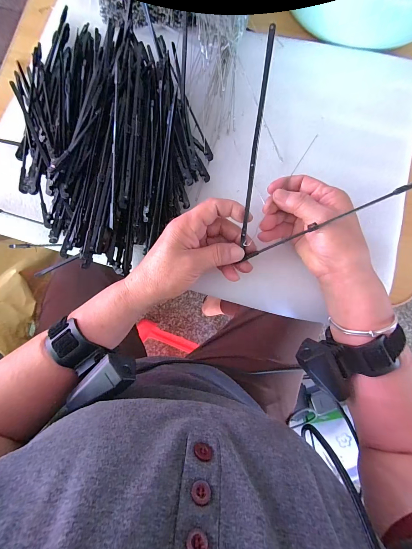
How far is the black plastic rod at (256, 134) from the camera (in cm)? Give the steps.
Edge pixels: (272, 23), (241, 246)
Actual span ≈ 19.5 cm
Span in pixels = √((272 - 241)² + (246 - 23)²) = 225 px
Focal length ≈ 250 px
Depth = focal length · actual span / span in pixels = 250 · 19.5 / 225 = 21.7 cm
